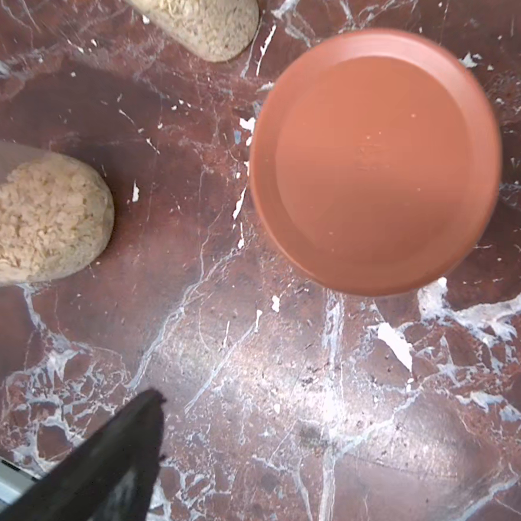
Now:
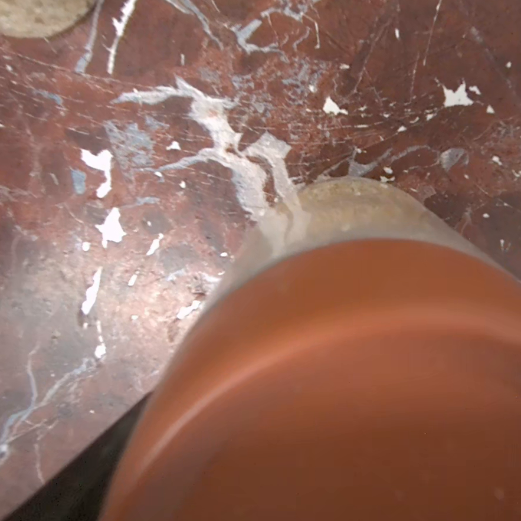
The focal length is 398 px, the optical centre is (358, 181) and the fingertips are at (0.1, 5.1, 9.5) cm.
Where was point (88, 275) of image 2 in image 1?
[238, 193]
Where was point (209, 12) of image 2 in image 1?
[310, 35]
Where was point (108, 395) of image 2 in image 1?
[243, 275]
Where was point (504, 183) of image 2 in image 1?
[508, 116]
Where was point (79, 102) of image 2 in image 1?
[240, 92]
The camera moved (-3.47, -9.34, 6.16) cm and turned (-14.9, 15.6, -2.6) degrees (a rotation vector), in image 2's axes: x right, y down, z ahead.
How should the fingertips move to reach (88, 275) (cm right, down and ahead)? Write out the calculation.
Same point in image 1: (238, 193)
Lens distortion: small
Corrected for the turn = (238, 193) rotated by (14.9, -15.6, 2.6) degrees = (101, 72)
Shift in y = 72 - 275 = -203 px
Pixels from centre = 72 - 181 = -109 px
Depth = (focal length × move down - pixels from centre × move ahead) / shift = (398 × (-9.34) - (-109) × 6.16) / (-203) = (-3717.32 - (-671.44)) / (-203) = -3045.88 / (-203) = 15.0 cm
Right of the camera ≈ -10.2 cm
Down from the camera ≈ 3.3 cm
From the fingertips = (right, down, depth) - fingertips = (-10.2, 3.3, 15.0) - (0.1, 5.1, 9.5) = (-10.3, -1.8, 5.5) cm
If I closed now, would that point be between the fingertips? no
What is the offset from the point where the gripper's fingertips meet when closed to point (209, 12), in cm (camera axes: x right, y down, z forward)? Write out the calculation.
Same point in image 1: (310, 35)
Lens distortion: small
Corrected for the turn = (310, 35) rotated by (14.9, -15.6, 2.6) degrees = (187, -123)
Shift in y = -123 - 12 = -135 px
Pixels from centre = -123 - 181 = -304 px
Depth = (focal length × move down - pixels from centre × move ahead) / shift = (398 × (-9.34) - (-304) × 6.16) / (-135) = (-3717.32 - (-1872.64)) / (-135) = -1844.68 / (-135) = 13.7 cm
Right of the camera ≈ -5.1 cm
Down from the camera ≈ -5.4 cm
From the fingertips = (right, down, depth) - fingertips = (-5.1, -5.4, 13.7) - (0.1, 5.1, 9.5) = (-5.2, -10.5, 4.2) cm
If I closed now, would that point be between the fingertips? no
